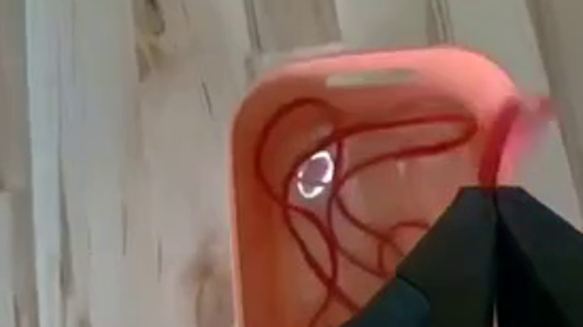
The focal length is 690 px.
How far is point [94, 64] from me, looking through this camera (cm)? 31.1
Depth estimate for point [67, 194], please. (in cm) 30.0
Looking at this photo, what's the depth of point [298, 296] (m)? 0.280
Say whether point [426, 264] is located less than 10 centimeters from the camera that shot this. yes
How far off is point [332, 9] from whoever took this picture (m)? 0.309
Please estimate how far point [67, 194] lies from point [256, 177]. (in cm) 8.1
